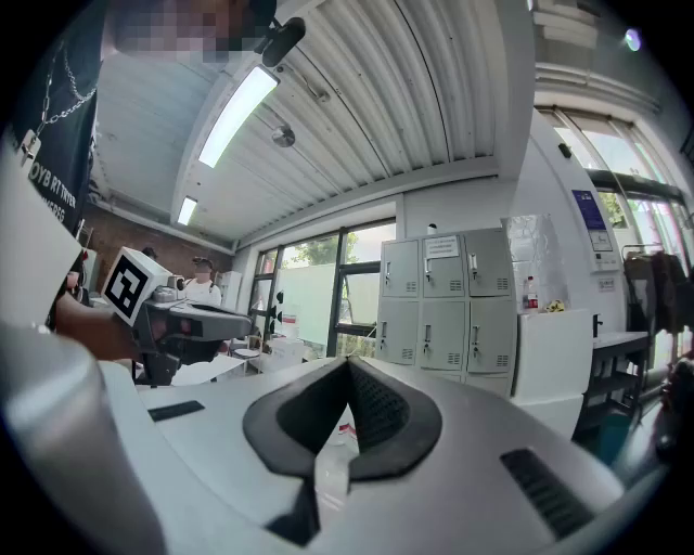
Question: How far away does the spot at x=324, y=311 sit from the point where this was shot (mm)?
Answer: approx. 2477 mm

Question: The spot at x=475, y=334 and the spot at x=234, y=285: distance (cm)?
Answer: approx. 445.6 cm

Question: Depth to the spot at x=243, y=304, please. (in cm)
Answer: approx. 366.9 cm

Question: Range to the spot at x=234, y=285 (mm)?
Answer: approx. 3512 mm

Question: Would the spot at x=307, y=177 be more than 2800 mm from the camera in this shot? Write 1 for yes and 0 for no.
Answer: 0

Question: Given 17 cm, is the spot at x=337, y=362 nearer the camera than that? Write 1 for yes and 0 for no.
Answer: 1

